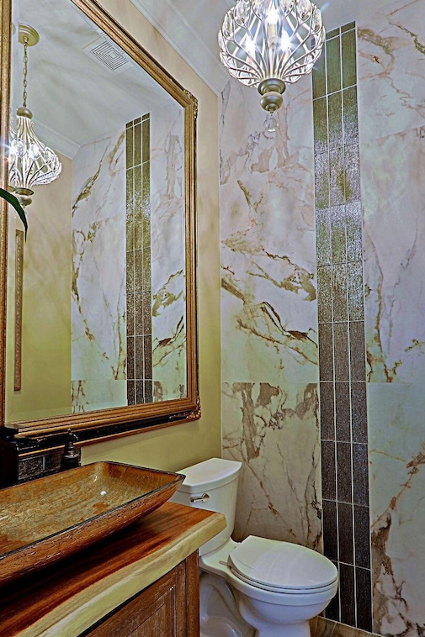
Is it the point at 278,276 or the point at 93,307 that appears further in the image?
the point at 278,276

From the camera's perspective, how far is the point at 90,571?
91 centimetres

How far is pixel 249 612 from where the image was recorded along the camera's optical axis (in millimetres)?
1672

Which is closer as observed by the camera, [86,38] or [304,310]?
[86,38]

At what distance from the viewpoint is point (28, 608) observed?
0.78 meters

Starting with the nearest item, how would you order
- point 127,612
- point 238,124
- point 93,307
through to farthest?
point 127,612 < point 93,307 < point 238,124

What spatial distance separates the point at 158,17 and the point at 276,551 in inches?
96.1

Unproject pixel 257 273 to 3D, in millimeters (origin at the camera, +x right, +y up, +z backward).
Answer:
(247, 239, -2339)

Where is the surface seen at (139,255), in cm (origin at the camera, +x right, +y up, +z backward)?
(-32, 28, -193)

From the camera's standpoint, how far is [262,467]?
2237mm

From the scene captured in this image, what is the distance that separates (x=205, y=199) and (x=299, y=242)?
565 mm

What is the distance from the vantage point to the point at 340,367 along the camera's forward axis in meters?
2.05

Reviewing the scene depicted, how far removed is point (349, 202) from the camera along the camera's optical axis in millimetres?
2091

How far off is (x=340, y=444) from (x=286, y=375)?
0.43 m

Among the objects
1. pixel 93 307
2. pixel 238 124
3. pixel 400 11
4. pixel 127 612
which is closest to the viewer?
pixel 127 612

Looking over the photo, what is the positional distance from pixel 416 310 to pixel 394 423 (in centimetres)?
52

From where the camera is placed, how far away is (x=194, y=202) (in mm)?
2258

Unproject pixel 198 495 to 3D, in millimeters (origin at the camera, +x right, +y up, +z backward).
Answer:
(-60, -750, -1780)

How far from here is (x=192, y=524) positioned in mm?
1138

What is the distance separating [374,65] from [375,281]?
1.04 meters

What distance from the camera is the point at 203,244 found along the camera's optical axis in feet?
7.68

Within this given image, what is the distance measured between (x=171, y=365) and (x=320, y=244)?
0.94m

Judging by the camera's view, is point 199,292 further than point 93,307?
Yes
